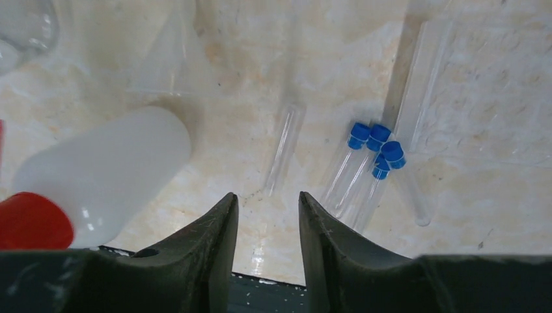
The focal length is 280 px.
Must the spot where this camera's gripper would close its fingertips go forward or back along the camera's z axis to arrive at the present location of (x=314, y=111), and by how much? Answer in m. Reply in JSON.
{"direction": "forward", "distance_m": 0.057}

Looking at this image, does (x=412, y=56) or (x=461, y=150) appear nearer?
(x=412, y=56)

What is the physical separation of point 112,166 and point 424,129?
20.2cm

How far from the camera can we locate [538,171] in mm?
201

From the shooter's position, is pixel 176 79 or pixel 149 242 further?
pixel 149 242

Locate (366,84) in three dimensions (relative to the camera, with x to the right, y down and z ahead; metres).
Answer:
(0.062, -0.051, 0.193)

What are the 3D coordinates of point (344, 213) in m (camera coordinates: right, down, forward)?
(0.058, 0.047, 0.238)

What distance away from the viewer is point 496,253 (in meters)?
0.23

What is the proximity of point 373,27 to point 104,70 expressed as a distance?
199mm

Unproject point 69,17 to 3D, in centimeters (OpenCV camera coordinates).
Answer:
(-15.0, -10.2, 20.2)

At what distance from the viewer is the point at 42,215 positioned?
12.0 centimetres

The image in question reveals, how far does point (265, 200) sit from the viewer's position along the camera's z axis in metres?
0.24

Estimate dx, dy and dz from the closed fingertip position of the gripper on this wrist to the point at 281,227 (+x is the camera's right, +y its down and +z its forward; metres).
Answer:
(0.009, 0.041, 0.104)

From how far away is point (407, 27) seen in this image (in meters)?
0.17

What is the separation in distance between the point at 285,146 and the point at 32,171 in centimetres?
15.2

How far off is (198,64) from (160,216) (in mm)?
149

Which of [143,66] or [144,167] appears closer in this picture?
[144,167]

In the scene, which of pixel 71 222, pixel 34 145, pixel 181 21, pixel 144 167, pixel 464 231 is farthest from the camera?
pixel 34 145

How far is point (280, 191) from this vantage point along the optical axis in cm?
23.8

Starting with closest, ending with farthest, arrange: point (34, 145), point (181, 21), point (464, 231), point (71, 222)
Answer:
point (71, 222) < point (181, 21) < point (464, 231) < point (34, 145)

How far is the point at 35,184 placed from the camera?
12.7 cm

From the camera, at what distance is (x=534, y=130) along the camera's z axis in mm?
190

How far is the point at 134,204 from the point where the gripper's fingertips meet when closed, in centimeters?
8.0

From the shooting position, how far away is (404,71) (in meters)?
0.19

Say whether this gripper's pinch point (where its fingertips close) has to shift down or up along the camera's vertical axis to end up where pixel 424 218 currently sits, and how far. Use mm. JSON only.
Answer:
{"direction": "down", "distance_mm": 28}

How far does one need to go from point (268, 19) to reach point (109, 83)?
134 mm

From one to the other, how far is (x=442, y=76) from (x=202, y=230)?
7.09 inches
